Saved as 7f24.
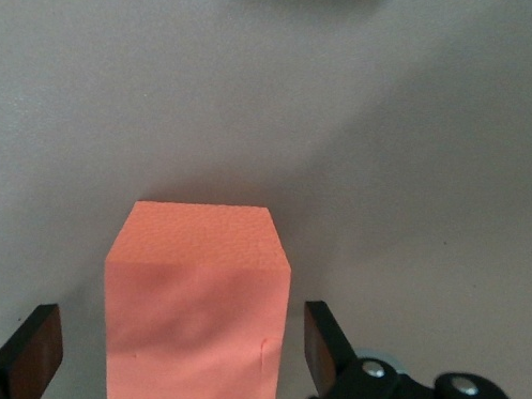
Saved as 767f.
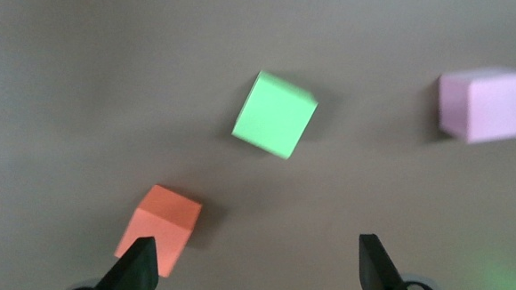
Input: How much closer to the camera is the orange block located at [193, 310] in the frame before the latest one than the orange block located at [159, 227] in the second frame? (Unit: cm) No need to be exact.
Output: 21cm
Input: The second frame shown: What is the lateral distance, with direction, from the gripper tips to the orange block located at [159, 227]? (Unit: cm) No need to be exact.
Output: 10cm left
